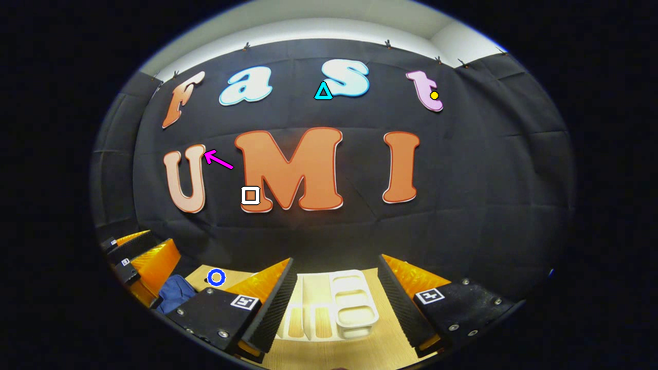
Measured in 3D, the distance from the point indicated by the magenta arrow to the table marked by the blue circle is 63.9 centimetres.
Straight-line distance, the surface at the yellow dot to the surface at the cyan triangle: 49.6 centimetres.
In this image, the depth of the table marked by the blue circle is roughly 53.7 centimetres.
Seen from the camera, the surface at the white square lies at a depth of 50.2 centimetres.
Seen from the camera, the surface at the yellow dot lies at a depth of 50.8 centimetres.
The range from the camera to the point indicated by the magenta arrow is 45.9 centimetres.
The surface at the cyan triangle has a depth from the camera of 46.9 centimetres.
